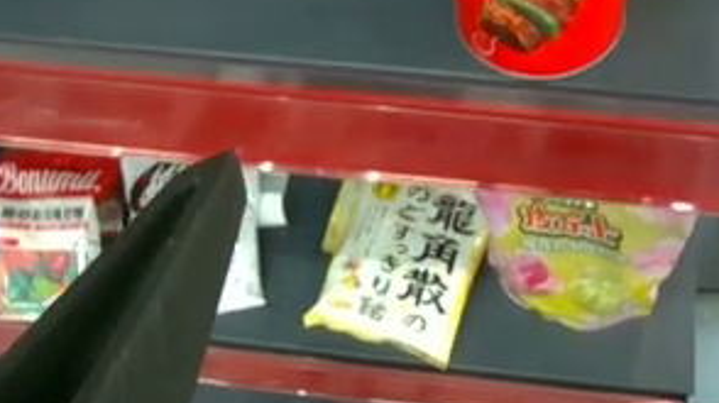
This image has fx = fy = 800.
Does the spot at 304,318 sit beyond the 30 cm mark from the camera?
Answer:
Yes.
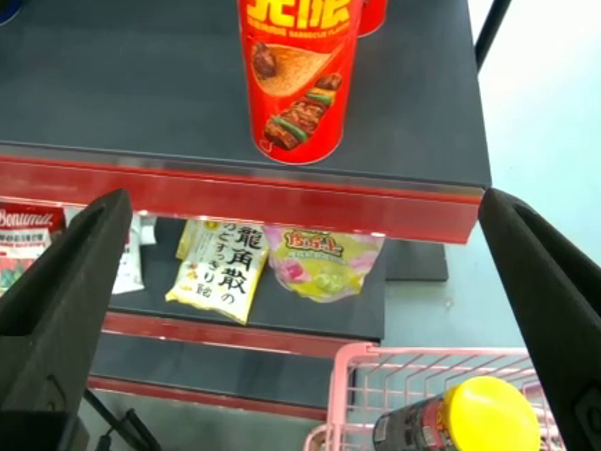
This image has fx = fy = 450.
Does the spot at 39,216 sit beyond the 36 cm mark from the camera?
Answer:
Yes.
